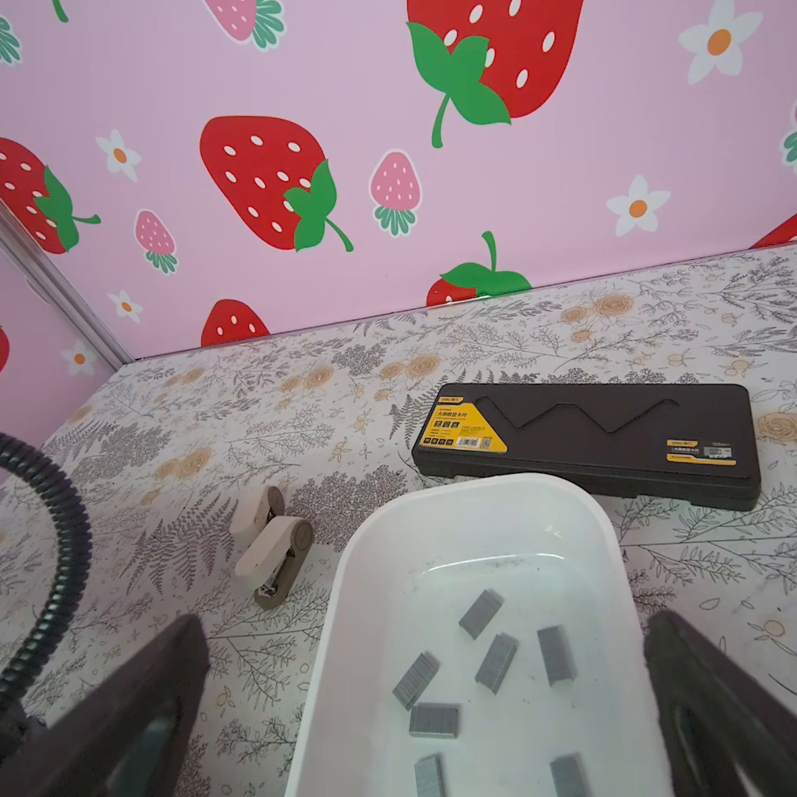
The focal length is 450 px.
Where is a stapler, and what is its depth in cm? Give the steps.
Location: (270, 537)
Edges: (230, 530), (303, 562)
Size in the image = √((303 − 230)² + (562 − 530)²) = 80 px
Physical size ≈ 6.3 cm
Depth = focal length × physical size / size in the image = 450 × 6.3 / 80 = 35.4 cm
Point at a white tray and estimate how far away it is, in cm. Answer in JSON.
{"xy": [517, 534], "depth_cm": 30.1}
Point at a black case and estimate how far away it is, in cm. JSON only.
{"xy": [603, 436], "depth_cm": 33.5}
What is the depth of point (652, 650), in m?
0.092
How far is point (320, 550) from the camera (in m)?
0.378
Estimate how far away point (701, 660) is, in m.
0.077
